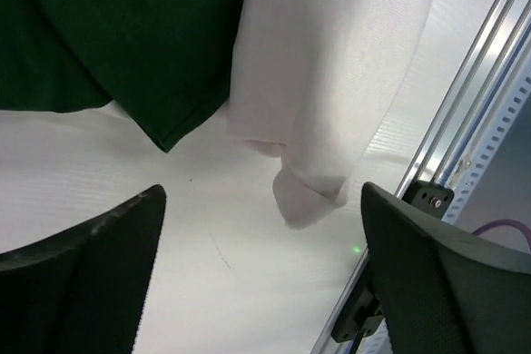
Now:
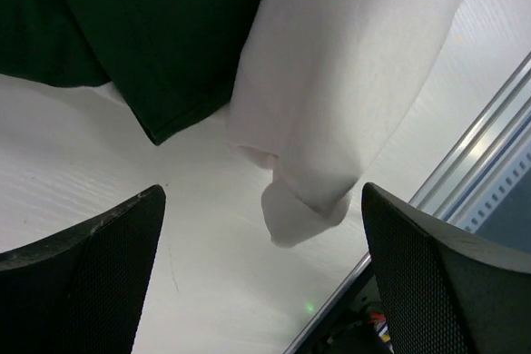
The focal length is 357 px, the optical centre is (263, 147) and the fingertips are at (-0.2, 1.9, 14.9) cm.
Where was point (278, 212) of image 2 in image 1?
[289, 199]
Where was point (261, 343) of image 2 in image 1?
[320, 291]
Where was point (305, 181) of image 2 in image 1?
[310, 171]
